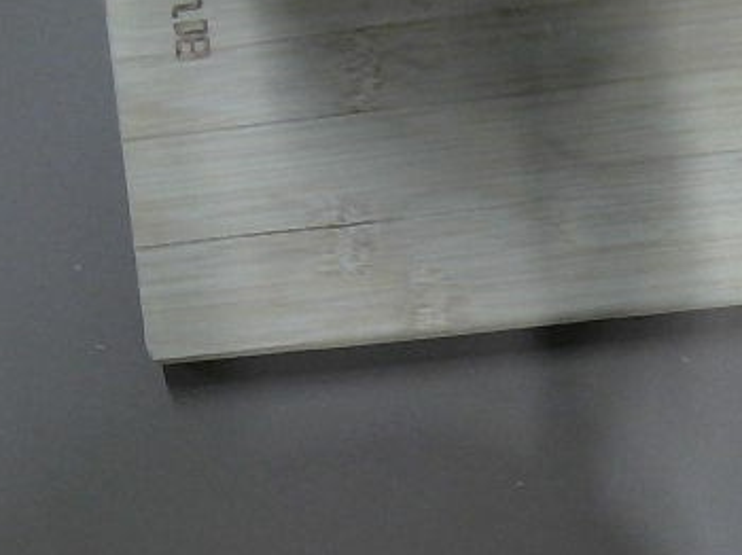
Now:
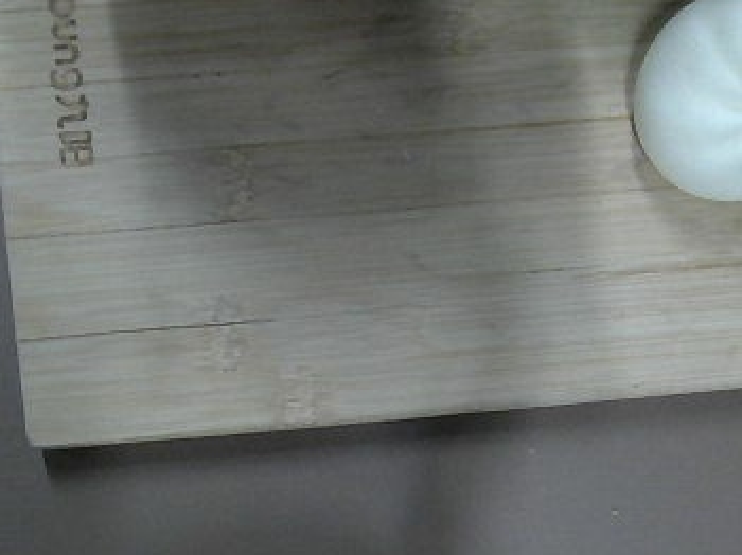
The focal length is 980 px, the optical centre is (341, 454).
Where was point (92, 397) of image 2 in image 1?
[212, 306]
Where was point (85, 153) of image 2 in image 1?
[201, 44]
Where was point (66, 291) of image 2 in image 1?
[184, 194]
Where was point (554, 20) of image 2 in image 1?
out of view
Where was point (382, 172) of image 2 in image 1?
[522, 50]
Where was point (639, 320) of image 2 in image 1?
out of view
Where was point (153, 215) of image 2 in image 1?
[274, 108]
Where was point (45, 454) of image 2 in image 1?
[165, 368]
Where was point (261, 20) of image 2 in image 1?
out of view
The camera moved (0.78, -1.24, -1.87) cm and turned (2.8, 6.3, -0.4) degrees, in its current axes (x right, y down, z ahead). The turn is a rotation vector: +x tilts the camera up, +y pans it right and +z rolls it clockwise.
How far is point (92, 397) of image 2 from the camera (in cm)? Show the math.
Same point in image 1: (212, 306)
Lens distortion: small
With the camera's turn undone = (212, 306) rotated by (-2.8, -6.3, 0.4) degrees = (102, 351)
Parallax in y = 351 − 397 = -46 px
Pixels from centre = 351 − 454 = -103 px
Depth = (focal length × move down − pixels from centre × move ahead) / parallax = (980 × (-1.24) − (-103) × (-1.87)) / (-46) = (-1215.2 − 192.61) / (-46) = -1407.81 / (-46) = 30.6 cm
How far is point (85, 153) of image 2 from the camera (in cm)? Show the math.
Same point in image 1: (201, 44)
Lens distortion: small
With the camera's turn undone = (201, 44) rotated by (-2.8, -6.3, 0.4) degrees = (95, 90)
Parallax in y = 90 − 153 = -63 px
Pixels from centre = 90 − 454 = -364 px
Depth = (focal length × move down − pixels from centre × move ahead) / parallax = (980 × (-1.24) − (-364) × (-1.87)) / (-63) = (-1215.2 − 680.68) / (-63) = -1895.88 / (-63) = 30.1 cm
